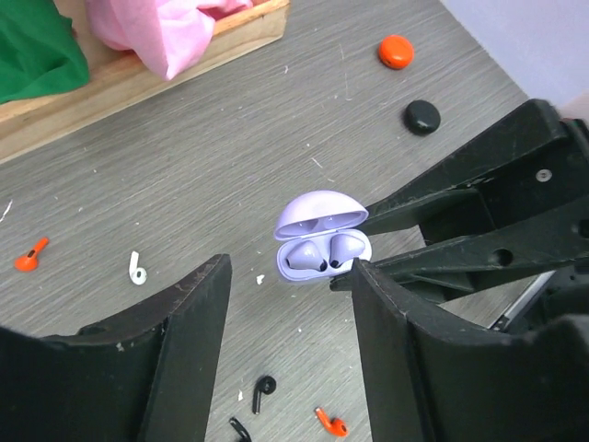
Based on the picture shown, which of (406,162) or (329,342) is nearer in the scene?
(329,342)

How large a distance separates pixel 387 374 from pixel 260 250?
0.931 feet

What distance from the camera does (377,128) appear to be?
0.462 metres

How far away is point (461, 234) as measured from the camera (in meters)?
0.203

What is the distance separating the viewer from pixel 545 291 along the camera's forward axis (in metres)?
0.423

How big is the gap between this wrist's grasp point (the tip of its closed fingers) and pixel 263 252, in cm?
22.3

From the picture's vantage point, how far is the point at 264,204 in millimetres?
388

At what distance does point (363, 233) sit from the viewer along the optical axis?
20.0 cm

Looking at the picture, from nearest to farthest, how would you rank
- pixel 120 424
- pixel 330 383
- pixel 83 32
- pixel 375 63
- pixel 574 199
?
1. pixel 120 424
2. pixel 574 199
3. pixel 330 383
4. pixel 83 32
5. pixel 375 63

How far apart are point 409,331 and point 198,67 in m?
0.417

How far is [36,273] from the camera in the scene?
31.4cm

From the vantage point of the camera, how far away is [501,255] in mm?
162

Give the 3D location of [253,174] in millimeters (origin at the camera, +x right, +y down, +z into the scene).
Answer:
(-45, -52, 398)

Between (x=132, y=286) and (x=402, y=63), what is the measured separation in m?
0.441

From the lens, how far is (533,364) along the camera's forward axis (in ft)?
0.139

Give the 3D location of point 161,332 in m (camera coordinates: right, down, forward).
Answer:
(-0.027, 0.022, 0.073)

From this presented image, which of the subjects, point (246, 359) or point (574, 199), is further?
point (246, 359)

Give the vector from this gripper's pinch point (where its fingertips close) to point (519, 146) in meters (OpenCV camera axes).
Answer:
(0.103, -0.051, 0.010)

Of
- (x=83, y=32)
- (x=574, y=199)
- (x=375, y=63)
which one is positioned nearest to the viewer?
(x=574, y=199)

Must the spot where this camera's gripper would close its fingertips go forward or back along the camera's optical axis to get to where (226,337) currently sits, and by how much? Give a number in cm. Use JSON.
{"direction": "forward", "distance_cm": 18.3}

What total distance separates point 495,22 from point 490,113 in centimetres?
17.2

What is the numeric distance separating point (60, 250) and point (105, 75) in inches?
6.63

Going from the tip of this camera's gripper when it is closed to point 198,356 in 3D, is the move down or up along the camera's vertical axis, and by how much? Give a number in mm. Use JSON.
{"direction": "down", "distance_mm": 21}

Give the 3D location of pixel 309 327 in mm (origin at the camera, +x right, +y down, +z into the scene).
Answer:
(15, 103, 354)

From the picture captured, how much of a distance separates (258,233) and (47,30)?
23.6cm

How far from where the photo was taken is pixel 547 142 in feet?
0.502

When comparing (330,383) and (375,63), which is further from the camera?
(375,63)
